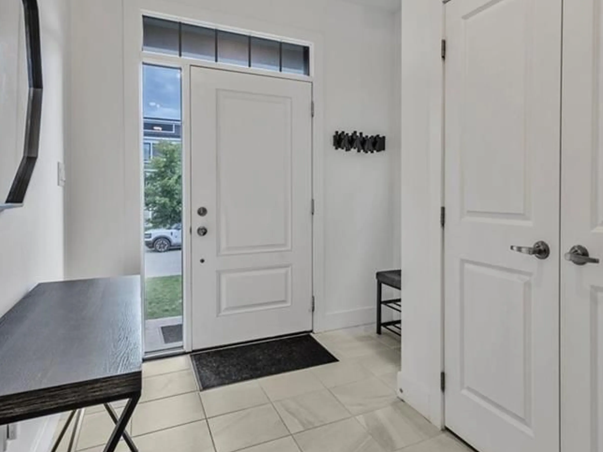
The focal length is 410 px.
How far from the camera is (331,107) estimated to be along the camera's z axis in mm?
3371

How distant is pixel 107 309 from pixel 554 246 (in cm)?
159

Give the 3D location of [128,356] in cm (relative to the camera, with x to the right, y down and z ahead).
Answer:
(-41, 31, 108)

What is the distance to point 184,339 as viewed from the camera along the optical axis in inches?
125

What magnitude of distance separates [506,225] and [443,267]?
0.45 metres

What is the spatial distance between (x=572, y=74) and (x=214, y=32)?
2586 millimetres

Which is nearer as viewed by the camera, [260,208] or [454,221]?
[454,221]

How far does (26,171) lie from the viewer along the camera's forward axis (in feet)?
5.23

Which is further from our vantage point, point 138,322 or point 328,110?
point 328,110

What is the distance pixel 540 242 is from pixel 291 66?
253 cm

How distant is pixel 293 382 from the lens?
2.63 m

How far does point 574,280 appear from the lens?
1.32 meters

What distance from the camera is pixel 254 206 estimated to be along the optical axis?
3.24m

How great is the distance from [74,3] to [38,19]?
119 cm

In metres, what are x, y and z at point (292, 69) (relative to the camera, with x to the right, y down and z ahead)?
(-0.05, -1.30, 3.30)

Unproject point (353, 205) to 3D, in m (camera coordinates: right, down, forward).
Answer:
(0.48, -0.19, 3.54)

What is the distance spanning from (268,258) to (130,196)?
1071mm

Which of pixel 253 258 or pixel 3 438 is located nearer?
pixel 3 438

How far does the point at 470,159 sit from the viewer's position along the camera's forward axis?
1.74 meters

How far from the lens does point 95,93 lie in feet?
9.26

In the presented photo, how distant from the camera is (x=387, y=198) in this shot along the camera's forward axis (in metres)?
3.66

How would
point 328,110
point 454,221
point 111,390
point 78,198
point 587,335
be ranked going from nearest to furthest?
point 111,390 → point 587,335 → point 454,221 → point 78,198 → point 328,110

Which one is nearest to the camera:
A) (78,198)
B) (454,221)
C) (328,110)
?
(454,221)
